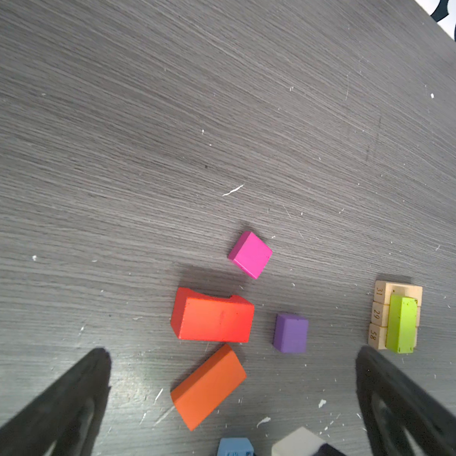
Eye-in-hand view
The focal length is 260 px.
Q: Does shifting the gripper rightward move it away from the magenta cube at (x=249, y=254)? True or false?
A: False.
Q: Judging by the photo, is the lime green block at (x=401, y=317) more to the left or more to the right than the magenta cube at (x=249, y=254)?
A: Right.
